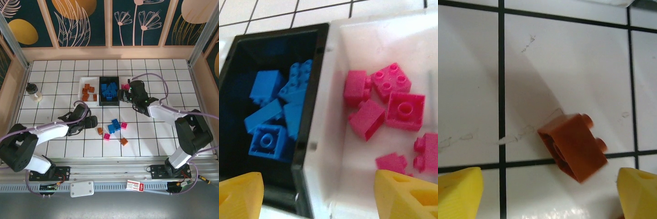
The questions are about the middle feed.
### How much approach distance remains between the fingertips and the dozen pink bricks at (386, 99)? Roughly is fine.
About 12 cm.

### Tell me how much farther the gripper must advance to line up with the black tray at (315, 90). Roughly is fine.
About 8 cm.

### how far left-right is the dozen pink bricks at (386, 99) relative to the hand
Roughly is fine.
7 cm to the right.

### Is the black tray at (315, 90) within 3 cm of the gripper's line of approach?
Yes.

